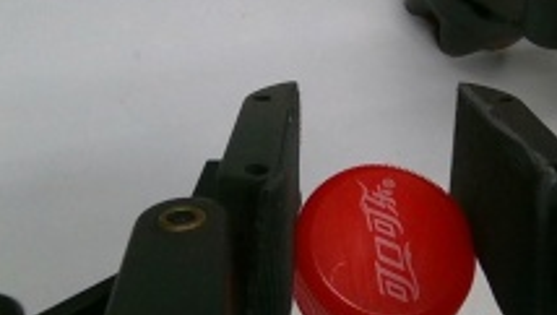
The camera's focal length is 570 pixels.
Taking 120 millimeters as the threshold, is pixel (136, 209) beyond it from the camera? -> yes
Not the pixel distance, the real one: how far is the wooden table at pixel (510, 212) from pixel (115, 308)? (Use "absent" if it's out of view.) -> absent
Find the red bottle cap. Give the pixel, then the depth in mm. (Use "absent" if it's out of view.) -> (383, 256), 87 millimeters
